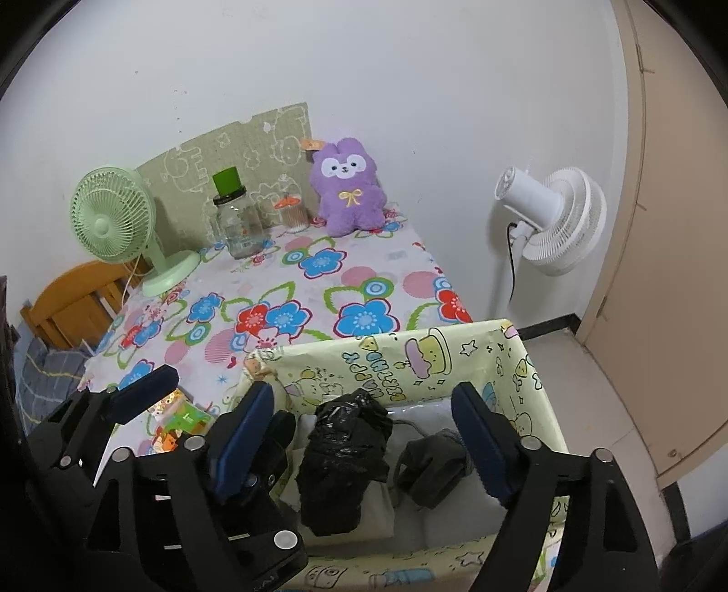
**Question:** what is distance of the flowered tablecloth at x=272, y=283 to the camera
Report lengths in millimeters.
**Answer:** roughly 448 millimeters

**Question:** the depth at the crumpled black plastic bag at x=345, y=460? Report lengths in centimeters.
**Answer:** roughly 15.1 centimeters

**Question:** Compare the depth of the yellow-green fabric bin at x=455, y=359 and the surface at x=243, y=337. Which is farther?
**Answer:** the surface at x=243, y=337

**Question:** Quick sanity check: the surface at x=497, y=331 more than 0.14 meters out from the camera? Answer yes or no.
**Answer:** yes

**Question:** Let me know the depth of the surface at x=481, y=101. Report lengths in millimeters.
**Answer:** roughly 491 millimeters

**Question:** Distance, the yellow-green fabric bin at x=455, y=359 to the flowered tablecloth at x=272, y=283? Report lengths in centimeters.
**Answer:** roughly 34.2 centimeters

